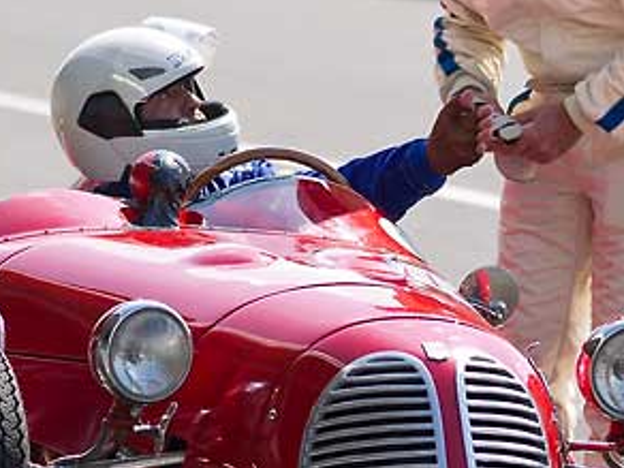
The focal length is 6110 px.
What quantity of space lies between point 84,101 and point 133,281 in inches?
91.4

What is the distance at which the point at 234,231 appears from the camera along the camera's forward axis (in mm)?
14416

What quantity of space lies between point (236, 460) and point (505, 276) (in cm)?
282

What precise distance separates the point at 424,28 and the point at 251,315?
31053 mm

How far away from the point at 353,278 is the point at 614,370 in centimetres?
66

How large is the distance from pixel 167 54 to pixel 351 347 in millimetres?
3415

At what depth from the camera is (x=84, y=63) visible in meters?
15.7

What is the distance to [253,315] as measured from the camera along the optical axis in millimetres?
12820

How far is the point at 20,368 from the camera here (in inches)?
531

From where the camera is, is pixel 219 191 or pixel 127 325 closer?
pixel 127 325

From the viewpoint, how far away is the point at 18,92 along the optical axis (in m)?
38.5

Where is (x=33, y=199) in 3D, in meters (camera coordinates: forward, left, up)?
(14.72, 0.67, 0.08)

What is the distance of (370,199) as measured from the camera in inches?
653

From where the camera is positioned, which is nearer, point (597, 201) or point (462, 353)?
point (462, 353)

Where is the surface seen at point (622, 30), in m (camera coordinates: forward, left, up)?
(16.61, -0.85, 0.55)

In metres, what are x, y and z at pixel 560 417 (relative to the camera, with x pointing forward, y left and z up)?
(16.26, -0.66, -0.49)

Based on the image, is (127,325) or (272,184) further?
(272,184)

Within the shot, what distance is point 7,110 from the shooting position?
3721 centimetres

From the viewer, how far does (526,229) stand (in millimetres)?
17107

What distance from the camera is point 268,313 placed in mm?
12812

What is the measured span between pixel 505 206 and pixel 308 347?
4.87 meters
